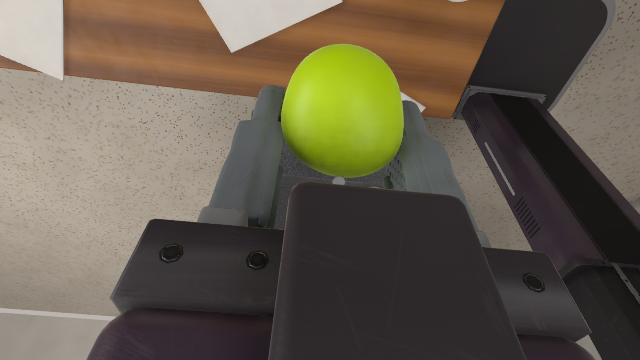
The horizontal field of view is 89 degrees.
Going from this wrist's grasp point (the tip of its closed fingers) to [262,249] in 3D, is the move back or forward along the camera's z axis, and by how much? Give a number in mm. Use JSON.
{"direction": "back", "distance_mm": 84}

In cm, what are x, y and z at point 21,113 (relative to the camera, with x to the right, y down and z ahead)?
(-134.7, -30.0, 148.0)

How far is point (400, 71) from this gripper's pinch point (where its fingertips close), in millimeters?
402

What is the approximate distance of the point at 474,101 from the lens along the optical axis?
41.03 inches

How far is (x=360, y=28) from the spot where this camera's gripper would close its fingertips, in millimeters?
371

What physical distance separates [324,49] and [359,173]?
4.5 centimetres

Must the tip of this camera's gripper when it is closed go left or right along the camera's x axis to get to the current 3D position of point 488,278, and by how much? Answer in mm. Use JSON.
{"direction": "right", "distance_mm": 16}

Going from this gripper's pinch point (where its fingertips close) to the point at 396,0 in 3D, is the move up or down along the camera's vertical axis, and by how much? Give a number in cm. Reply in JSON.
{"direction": "up", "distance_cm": 21.4}

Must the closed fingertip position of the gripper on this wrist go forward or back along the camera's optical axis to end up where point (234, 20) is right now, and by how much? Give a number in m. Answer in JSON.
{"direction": "forward", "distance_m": 0.309}

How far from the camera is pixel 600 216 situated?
0.692 m

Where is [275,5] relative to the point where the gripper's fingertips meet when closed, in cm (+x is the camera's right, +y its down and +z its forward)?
(-6.9, -21.1, 29.4)

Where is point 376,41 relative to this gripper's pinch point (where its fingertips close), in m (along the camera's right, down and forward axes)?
(0.075, -0.175, 0.327)

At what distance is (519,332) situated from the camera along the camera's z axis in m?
0.066

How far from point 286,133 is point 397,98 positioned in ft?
0.135

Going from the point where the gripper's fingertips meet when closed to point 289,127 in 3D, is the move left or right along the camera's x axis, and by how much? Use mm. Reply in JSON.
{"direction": "left", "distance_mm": 18}

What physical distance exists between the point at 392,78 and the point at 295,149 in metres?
0.042

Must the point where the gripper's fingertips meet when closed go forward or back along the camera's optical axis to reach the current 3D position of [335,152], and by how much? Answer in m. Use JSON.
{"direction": "back", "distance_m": 0.045}

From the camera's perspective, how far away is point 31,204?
191.3cm

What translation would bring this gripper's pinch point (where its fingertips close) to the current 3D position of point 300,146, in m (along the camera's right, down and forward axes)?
(-0.015, 0.017, -0.041)

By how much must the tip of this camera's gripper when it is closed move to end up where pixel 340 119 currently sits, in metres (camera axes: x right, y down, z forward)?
(-0.001, 0.009, -0.048)
